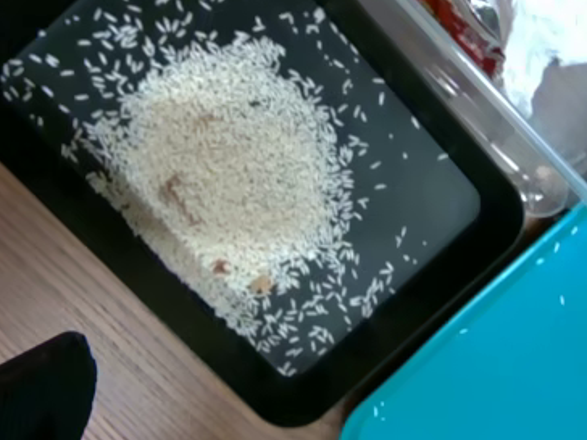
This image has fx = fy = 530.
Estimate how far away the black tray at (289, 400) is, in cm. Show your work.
True size ~ 20.0 cm
Edge pixels: (101, 260), (372, 23)
Size in the image = sqrt((372 - 101)**2 + (260 - 23)**2) = 360 px
Depth = focal length * true size / size in the image = 530 * 20.0 / 360 = 29.4 cm
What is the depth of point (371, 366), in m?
0.305
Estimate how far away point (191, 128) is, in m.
0.302
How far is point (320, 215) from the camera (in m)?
0.314
